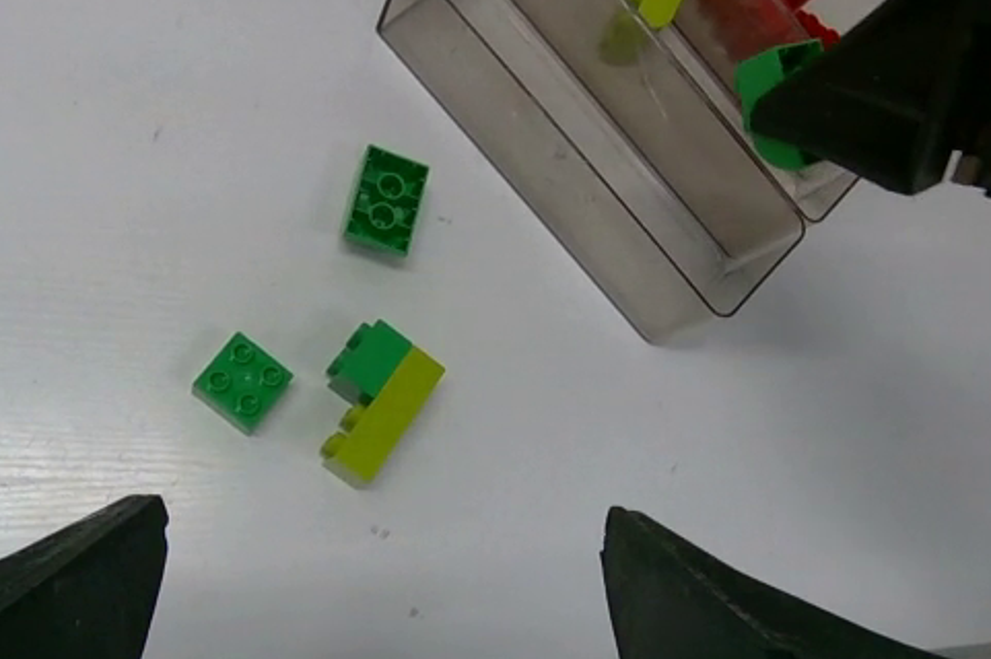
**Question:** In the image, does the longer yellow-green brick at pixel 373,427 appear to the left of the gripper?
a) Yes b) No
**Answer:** a)

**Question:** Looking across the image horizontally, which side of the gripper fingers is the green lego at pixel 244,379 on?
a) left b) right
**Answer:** a)

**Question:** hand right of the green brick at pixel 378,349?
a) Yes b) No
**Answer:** a)

